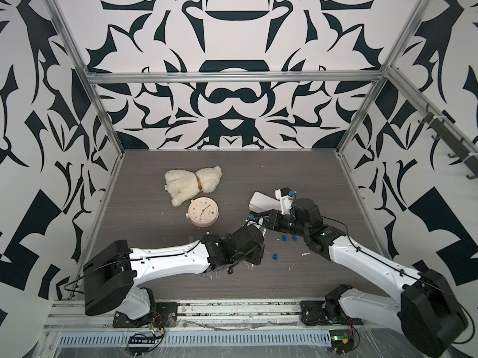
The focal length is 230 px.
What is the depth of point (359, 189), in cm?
113.0
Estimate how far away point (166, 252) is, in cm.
49.4
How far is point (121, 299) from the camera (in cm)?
43.4
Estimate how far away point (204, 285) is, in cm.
81.6
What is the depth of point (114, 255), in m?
0.436
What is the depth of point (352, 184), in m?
1.158
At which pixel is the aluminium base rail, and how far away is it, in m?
(272, 317), 0.756 m
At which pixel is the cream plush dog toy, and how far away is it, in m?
(181, 185), 0.964 m
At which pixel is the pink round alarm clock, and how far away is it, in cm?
(203, 211), 96.9 cm
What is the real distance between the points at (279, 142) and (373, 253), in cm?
79.6
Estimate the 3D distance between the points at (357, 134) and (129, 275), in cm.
117.4
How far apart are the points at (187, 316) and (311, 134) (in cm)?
99.0
